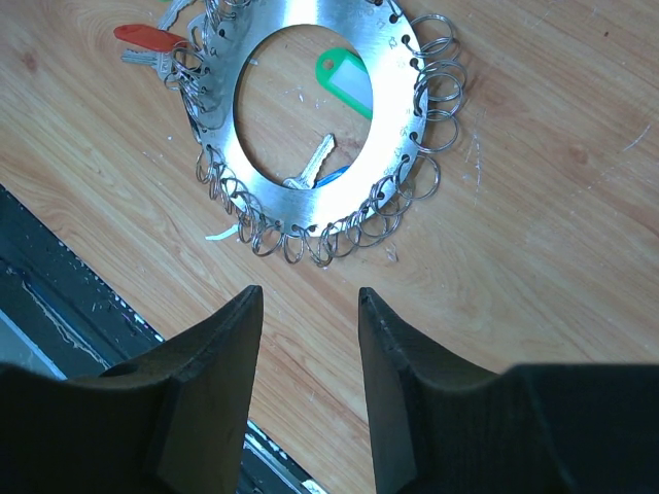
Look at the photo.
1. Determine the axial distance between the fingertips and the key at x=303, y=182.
About 9.6 cm
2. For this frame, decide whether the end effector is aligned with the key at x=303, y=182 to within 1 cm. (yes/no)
No
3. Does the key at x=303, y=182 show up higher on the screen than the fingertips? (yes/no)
Yes
